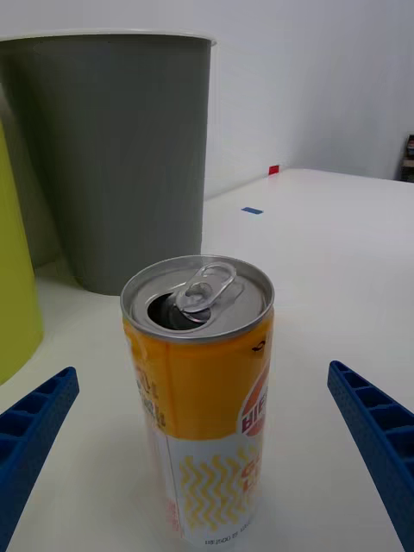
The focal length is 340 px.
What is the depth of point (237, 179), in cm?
68.9
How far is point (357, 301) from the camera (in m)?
0.339
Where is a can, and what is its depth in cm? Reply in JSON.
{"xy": [201, 392], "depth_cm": 10.4}
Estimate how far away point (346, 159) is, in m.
1.068
